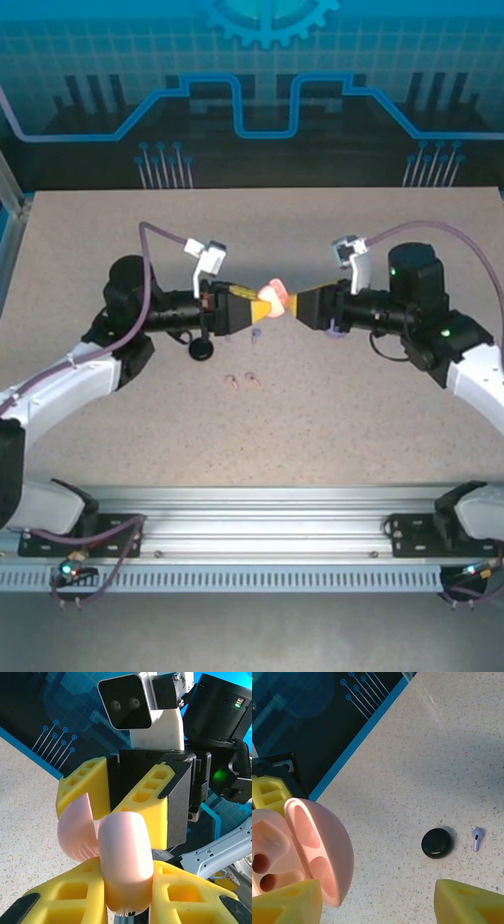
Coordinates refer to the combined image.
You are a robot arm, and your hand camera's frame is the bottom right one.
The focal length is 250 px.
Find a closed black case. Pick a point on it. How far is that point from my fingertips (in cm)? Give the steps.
Where the fingertips would meet: at (377, 891), depth: about 9.3 cm
Closed black case: at (436, 843), depth: about 37.7 cm
Forward = object depth - fingertip depth = 37.7 - 9.3 = 28.4 cm
Right of the fingertips: about 9.4 cm
Down from the fingertips: about 3.1 cm
Distance = sqrt(forward^2 + right^2 + down^2) = sqrt(28.4^2 + 9.4^2 + 3.1^2) = 30.1 cm
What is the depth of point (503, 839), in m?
0.336
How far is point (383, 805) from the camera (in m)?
0.526
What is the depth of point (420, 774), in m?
0.508
